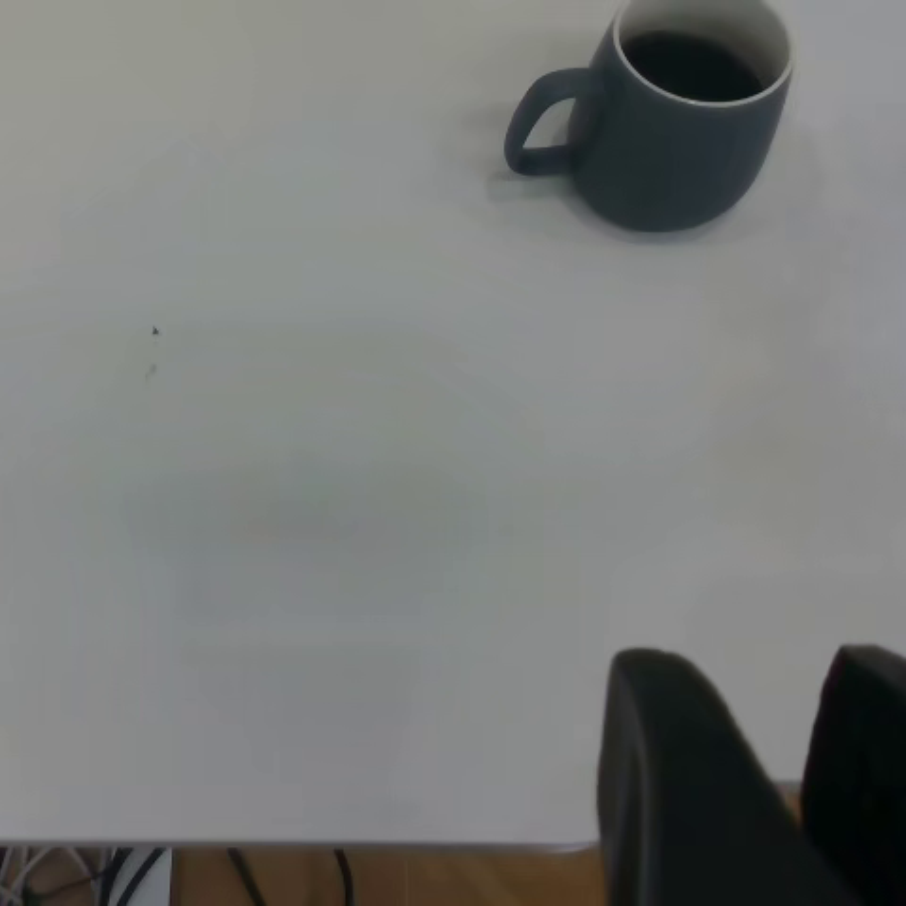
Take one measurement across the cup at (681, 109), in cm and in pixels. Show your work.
Physical size ≈ 9.0 cm
Opposite edges: (592, 62), (764, 152)
Size in the image = √((764 − 592)² + (152 − 62)²) = 194 px
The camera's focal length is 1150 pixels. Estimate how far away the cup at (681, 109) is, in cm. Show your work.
Depth = focal length × physical size / size in the image = 1150 × 9.0 / 194 = 53.4 cm
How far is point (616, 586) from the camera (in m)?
0.49
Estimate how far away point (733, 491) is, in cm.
51.2
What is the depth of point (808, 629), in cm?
48.3
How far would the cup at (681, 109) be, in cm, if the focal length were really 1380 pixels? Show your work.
Depth = focal length × physical size / size in the image = 1380 × 9.0 / 194 = 64.0 cm
